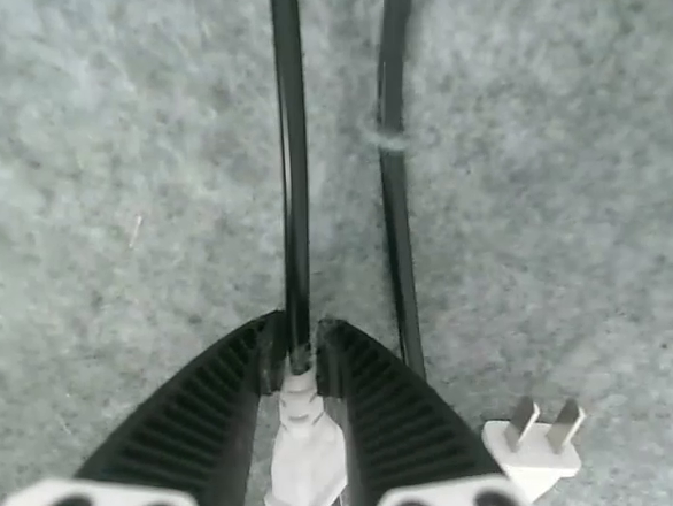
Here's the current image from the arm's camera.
Not the pixel distance, the real one: how far is the surface at x=571, y=461 from the surface at x=230, y=146 in centimetres? Digits only. Answer: 11.9
What is the depth value of the surface at x=458, y=362 in centimetres? Digits only. Answer: 13.7
The surface at x=213, y=378 — depth in centimetres? Digits only. Answer: 10.1
